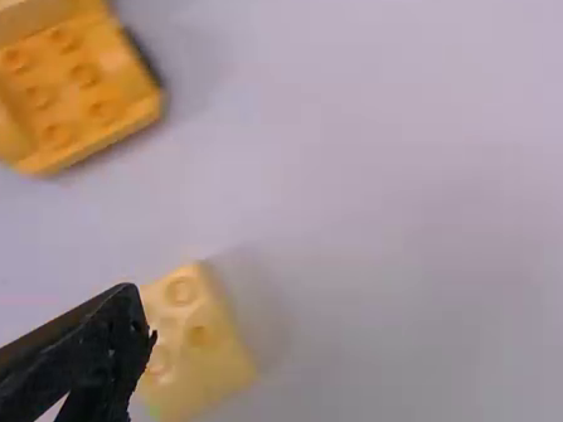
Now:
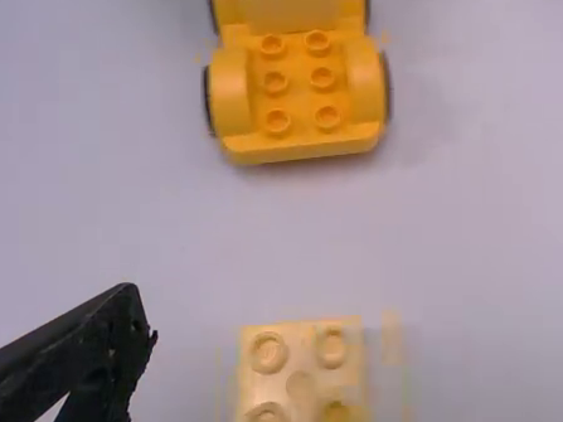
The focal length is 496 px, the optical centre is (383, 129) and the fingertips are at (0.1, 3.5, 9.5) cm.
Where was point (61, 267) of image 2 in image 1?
out of view
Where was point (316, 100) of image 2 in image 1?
[84, 99]
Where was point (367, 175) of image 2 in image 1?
[166, 138]
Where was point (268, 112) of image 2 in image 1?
[43, 129]
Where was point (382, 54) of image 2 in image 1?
[125, 29]
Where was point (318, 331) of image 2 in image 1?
[166, 283]
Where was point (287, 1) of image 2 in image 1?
[6, 15]
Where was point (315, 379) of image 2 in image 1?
[177, 316]
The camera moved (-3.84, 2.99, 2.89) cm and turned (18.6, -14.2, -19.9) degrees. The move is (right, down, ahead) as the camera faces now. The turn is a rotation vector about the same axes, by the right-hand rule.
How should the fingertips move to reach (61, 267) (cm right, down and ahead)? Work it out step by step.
Match in image 1: out of view, so can't triangulate
Depth ≈ 15.1 cm
Right of the camera = (x - centre x) × depth / focal length = (61 - 383) × 15.1 / 496 = -9.8 cm
Down from the camera = (y - centre y) × depth / focal length = (267 - 129) × 15.1 / 496 = 4.2 cm
Offset = (right, down, depth) - fingertips = (-9.8, 4.2, 15.1) - (0.1, 3.5, 9.5) = (-9.9, 0.7, 5.6) cm
If I closed now, would that point be between the fingertips? no
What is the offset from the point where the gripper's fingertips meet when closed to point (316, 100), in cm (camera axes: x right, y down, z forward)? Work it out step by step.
Match in image 1: (84, 99)
Lens distortion: small
With the camera's turn undone = (84, 99) rotated by (-18.6, 14.2, 19.9) degrees = (229, 183)
Shift in x = 229 - 316 = -87 px
Pixels from centre = 229 - 383 = -154 px
Depth = (focal length × move right - pixels from centre × move ahead) / shift = (496 × (-3.84) - (-154) × 2.89) / (-87) = (-1904.64 - (-445.06)) / (-87) = -1459.58 / (-87) = 16.8 cm
Right of the camera = (x - centre x) × depth / focal length = (316 - 383) × 16.8 / 496 = -2.3 cm
Down from the camera = (y - centre y) × depth / focal length = (100 - 129) × 16.8 / 496 = -1.0 cm
Offset = (right, down, depth) - fingertips = (-2.3, -1.0, 16.8) - (0.1, 3.5, 9.5) = (-2.4, -4.5, 7.3) cm
If I closed now, would that point be between the fingertips? no
